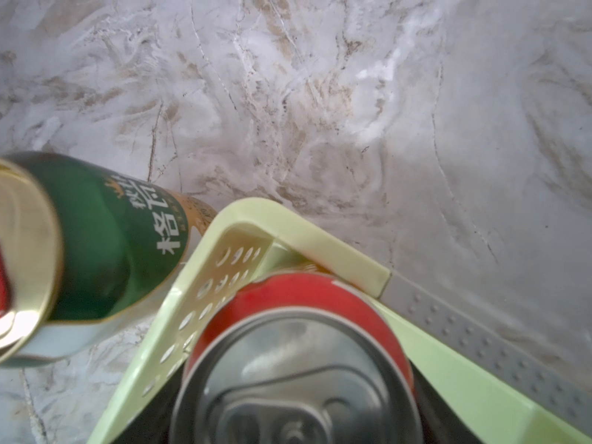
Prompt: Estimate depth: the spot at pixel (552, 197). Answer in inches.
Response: 6.3

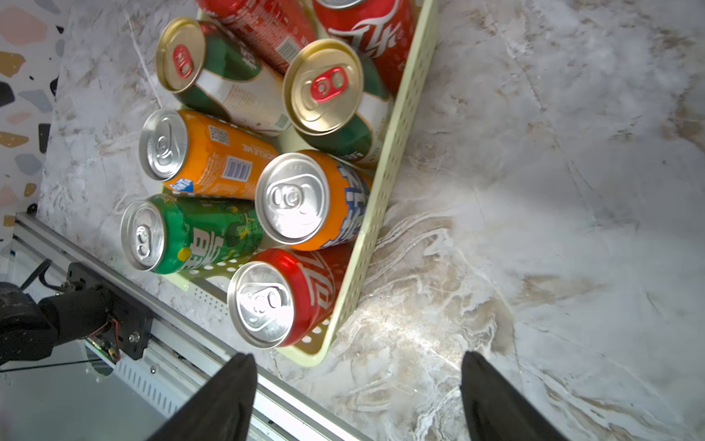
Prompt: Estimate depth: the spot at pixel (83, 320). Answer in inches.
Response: 15.1

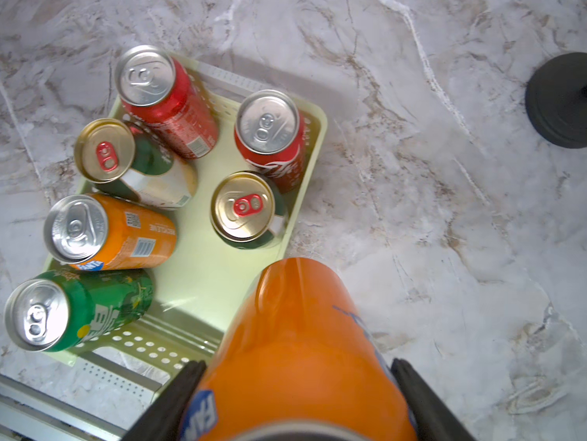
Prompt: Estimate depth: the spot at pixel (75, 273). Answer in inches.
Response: 9.2

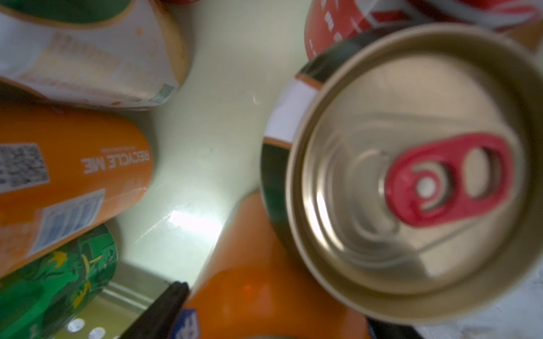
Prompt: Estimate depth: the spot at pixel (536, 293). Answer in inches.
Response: 6.9

